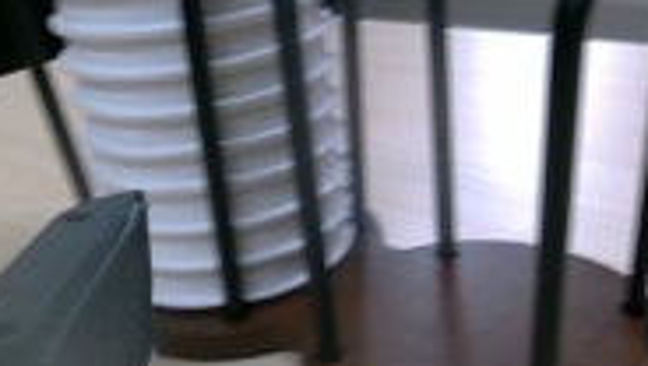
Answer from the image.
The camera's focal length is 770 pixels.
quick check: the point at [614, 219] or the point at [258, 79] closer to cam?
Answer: Of the two, the point at [614, 219] and the point at [258, 79], the one nearest the camera is the point at [258, 79].
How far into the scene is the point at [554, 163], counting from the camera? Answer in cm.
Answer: The depth of the point at [554, 163] is 14.4 cm.
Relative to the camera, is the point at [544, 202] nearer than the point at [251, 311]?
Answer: Yep.
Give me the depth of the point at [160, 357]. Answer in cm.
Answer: In camera coordinates, the point at [160, 357] has a depth of 24.6 cm.
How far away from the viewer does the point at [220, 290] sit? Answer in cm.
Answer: The distance from the camera to the point at [220, 290] comes out to 24.2 cm.
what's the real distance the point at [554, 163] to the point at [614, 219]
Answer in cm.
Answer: Taking depth into account, the point at [554, 163] and the point at [614, 219] are 16.9 cm apart.
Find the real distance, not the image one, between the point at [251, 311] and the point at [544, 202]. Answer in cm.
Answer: The point at [251, 311] and the point at [544, 202] sit about 12.0 cm from each other.
